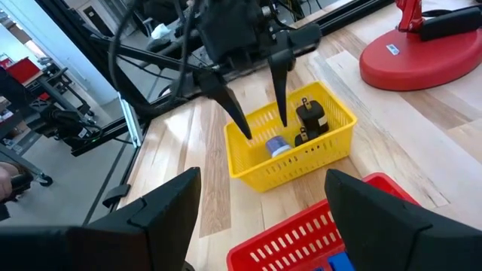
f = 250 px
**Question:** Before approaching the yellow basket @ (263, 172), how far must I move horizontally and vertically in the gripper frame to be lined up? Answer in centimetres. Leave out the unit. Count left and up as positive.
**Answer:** (-1.6, -8.3)

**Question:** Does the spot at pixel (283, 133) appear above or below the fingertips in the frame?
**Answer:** above

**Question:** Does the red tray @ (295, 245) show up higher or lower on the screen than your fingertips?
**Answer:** lower

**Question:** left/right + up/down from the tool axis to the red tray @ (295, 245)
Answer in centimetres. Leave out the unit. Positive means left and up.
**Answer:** (-3.9, -11.3)

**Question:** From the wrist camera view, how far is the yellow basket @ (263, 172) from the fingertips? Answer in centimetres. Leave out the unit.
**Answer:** 17.8

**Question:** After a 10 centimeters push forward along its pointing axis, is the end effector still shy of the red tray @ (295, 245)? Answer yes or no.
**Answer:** no

